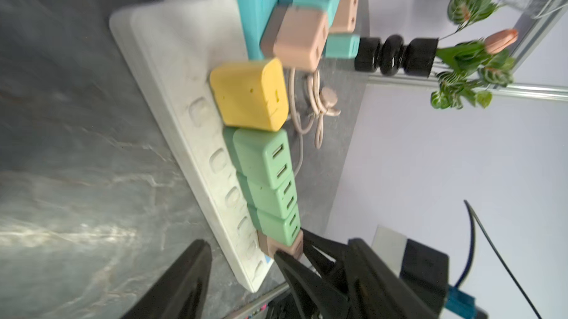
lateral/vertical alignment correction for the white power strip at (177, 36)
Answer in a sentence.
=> The sideways and vertical offset from the gripper's axis to the white power strip at (177, 36) is 2 inches to the left and 3 inches up.
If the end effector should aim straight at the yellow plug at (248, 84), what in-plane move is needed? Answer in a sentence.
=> To point right at the yellow plug at (248, 84), I need to shift 1 inch to the left and 2 inches up.
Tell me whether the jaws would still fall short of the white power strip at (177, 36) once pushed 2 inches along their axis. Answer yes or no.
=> Yes.
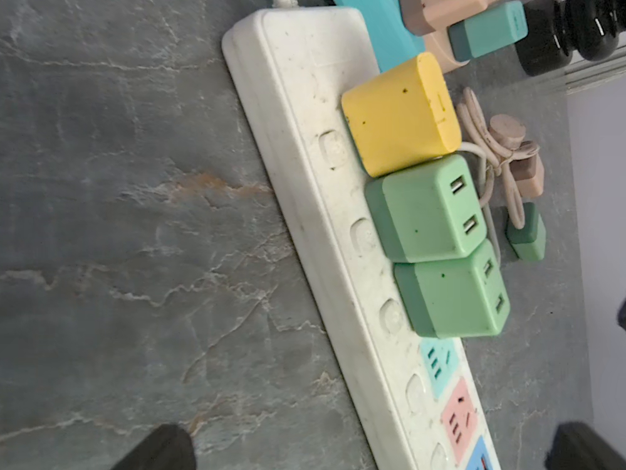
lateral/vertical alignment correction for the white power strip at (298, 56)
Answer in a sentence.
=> The sideways and vertical offset from the gripper's axis to the white power strip at (298, 56) is 1 inch to the left and 2 inches up.
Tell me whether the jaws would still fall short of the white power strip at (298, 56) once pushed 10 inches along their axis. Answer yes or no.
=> No.
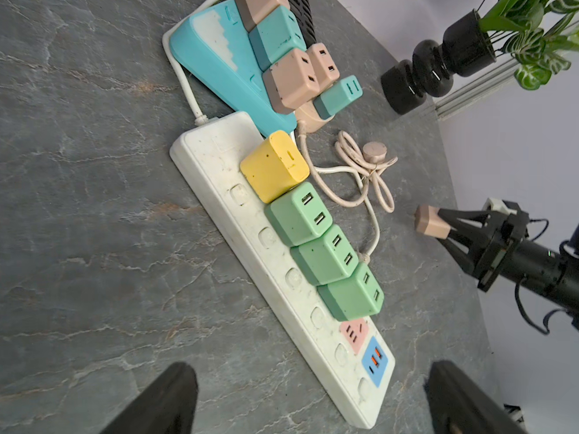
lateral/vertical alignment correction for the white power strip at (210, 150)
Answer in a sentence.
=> The sideways and vertical offset from the gripper's axis to the white power strip at (210, 150) is 3 inches to the left and 1 inch up.
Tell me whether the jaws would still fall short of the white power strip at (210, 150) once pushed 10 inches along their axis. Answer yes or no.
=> No.
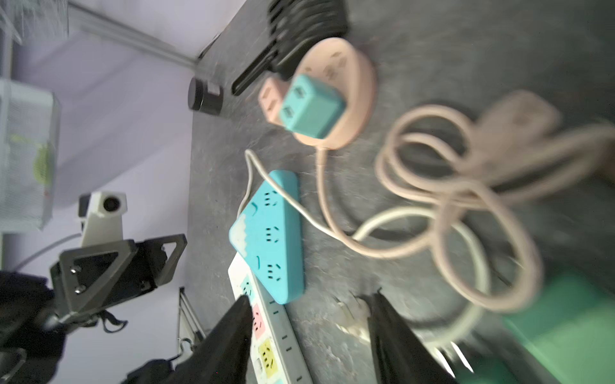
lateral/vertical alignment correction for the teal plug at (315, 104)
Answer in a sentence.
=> The sideways and vertical offset from the gripper's axis to the teal plug at (315, 104) is 0 inches to the right and 3 inches up.
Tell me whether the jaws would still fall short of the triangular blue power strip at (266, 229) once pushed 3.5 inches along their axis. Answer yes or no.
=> Yes.
